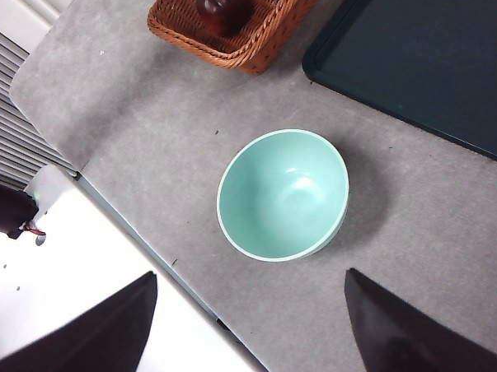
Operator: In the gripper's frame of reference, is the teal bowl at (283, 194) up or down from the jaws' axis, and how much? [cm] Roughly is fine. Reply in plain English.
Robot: The TCP, moving up or down in the gripper's frame to center on the teal bowl at (283, 194), needs to go 6 cm down.
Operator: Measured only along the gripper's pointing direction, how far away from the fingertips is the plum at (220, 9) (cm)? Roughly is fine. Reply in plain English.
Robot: The axial distance from the jaws to the plum at (220, 9) is 38 cm.
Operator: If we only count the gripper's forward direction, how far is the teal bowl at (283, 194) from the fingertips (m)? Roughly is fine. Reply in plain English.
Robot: Measured along the approach axis, the fingertips are short of the teal bowl at (283, 194) by 0.24 m.
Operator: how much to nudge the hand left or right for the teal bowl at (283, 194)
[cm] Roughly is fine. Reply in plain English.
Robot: The off-center distance of the teal bowl at (283, 194) from the gripper centerline is 3 cm right.
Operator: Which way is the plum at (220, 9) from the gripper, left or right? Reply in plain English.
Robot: To reach the plum at (220, 9), the hand has to go left.
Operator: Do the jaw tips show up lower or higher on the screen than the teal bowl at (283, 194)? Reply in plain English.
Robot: The jaw tips are lower in the picture.
